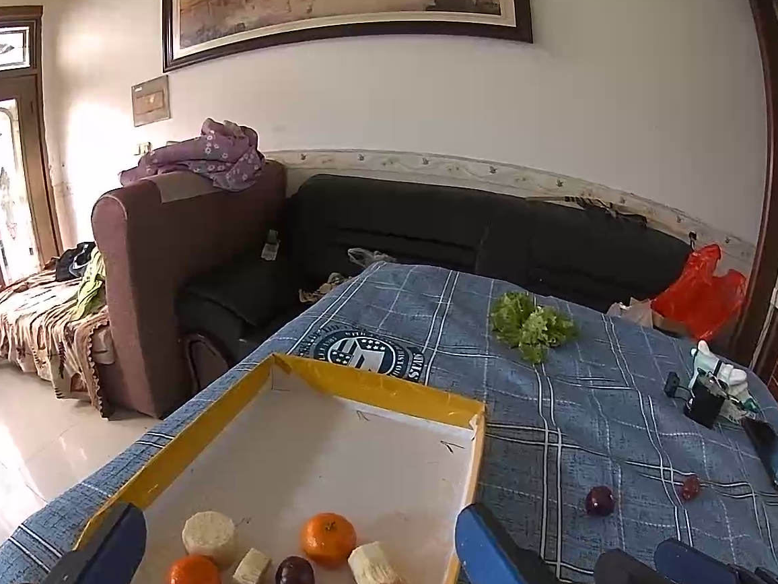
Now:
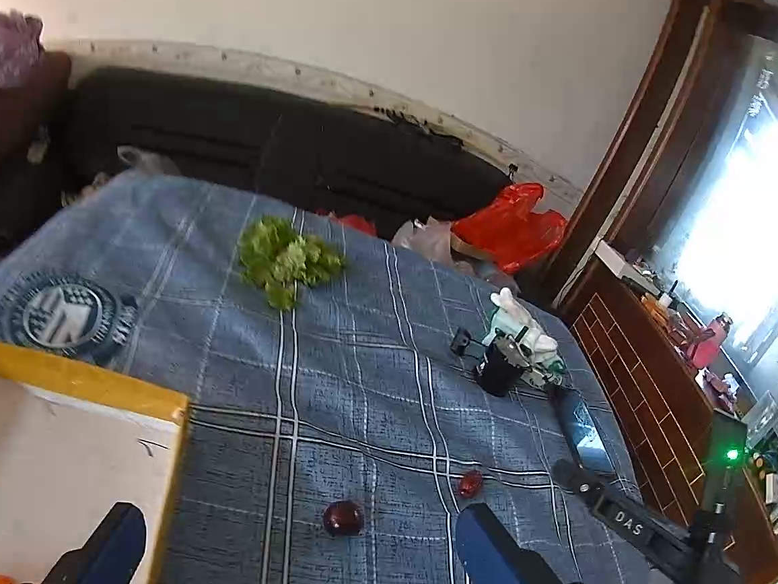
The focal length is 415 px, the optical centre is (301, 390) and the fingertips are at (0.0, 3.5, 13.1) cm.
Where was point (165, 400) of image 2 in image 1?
[466, 409]
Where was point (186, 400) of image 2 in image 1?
[485, 406]
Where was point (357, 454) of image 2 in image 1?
[606, 458]
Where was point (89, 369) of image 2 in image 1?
[404, 384]
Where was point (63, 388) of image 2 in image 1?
[377, 400]
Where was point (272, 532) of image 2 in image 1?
[548, 510]
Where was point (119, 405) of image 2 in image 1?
[424, 415]
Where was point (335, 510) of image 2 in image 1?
[595, 493]
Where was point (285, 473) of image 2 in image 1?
[553, 471]
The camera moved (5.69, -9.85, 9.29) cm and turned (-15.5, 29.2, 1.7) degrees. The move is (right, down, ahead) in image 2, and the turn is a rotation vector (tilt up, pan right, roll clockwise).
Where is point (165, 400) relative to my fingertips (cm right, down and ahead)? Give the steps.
Match in image 1: (466, 409)
Lens distortion: small
With the camera's turn undone = (466, 409) rotated by (15.5, -29.2, -1.7) degrees = (245, 293)
Shift in y = 293 - 400 = -107 px
Pixels from centre = 293 - 390 = -97 px
Depth = (focal length * move down - pixels from centre * move ahead) / shift = (415 * (-9.85) - (-97) * 9.29) / (-107) = (-4087.75 - (-901.13)) / (-107) = -3186.62 / (-107) = 29.8 cm
Right of the camera: about -10.2 cm
Down from the camera: about 0.7 cm
Offset = (right, down, depth) - fingertips = (-10.2, 0.7, 29.8) - (0.0, 3.5, 13.1) = (-10.2, -2.8, 16.7) cm
Would closing now pinch that exact spot? no
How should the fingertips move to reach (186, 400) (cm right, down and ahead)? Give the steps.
Match in image 1: (485, 406)
Lens distortion: small
With the camera's turn undone = (485, 406) rotated by (15.5, -29.2, -1.7) degrees = (262, 291)
Shift in y = 291 - 400 = -109 px
Pixels from centre = 291 - 390 = -99 px
Depth = (focal length * move down - pixels from centre * move ahead) / shift = (415 * (-9.85) - (-99) * 9.29) / (-109) = (-4087.75 - (-919.71)) / (-109) = -3168.04 / (-109) = 29.1 cm
Right of the camera: about -8.3 cm
Down from the camera: about 0.7 cm
Offset = (right, down, depth) - fingertips = (-8.3, 0.7, 29.1) - (0.0, 3.5, 13.1) = (-8.3, -2.8, 16.0) cm
Would closing now pinch that exact spot? no
